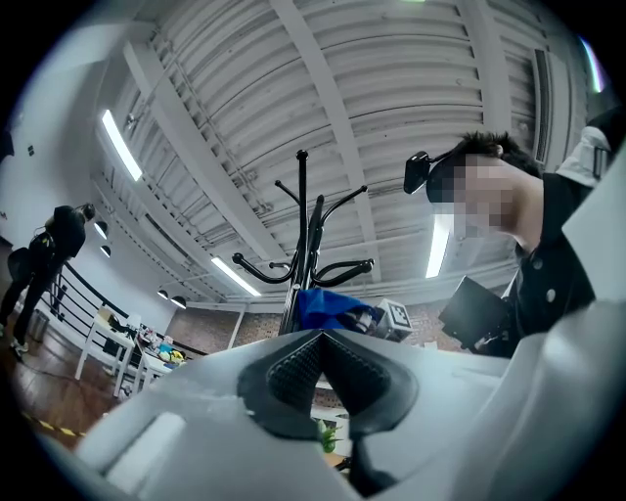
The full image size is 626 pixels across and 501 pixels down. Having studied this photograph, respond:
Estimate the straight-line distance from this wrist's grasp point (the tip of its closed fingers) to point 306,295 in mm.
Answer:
141

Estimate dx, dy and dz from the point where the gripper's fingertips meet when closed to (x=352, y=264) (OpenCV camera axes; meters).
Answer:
(0.078, -0.031, 0.268)

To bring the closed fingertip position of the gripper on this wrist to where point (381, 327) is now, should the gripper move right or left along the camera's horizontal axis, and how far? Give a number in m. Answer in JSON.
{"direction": "right", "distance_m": 0.109}

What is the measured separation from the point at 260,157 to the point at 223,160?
567mm

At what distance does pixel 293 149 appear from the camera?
143.4cm

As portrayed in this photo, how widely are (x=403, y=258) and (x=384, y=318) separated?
103.05 inches

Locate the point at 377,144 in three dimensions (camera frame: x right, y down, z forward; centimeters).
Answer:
(60.9, -118.7, 128.5)

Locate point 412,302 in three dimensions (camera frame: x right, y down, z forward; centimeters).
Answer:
(174.1, 88.0, 244.3)

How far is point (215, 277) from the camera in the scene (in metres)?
3.420

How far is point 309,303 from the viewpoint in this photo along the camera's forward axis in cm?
23.6

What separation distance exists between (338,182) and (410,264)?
6.673 feet

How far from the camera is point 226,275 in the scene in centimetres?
334.8

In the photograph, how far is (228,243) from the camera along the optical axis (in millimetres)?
2717

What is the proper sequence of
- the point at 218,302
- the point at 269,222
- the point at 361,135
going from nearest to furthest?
the point at 361,135 → the point at 269,222 → the point at 218,302

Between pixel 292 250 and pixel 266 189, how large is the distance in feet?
3.981

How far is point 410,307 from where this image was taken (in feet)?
8.033

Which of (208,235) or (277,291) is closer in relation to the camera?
(208,235)

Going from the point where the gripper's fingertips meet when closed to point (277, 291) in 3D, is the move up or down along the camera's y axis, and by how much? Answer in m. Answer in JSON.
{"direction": "down", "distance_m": 0.876}

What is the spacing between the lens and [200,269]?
3243mm

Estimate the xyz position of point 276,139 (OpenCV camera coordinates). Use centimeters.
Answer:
(-48.2, -130.4, 135.9)

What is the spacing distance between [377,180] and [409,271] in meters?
1.992

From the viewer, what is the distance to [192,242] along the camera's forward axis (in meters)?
2.699

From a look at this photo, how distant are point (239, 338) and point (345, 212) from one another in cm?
396.7

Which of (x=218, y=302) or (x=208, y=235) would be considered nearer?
(x=208, y=235)

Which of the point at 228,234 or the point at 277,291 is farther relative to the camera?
the point at 277,291

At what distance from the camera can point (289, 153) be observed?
1472 millimetres

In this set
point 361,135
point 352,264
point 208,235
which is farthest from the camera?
point 208,235
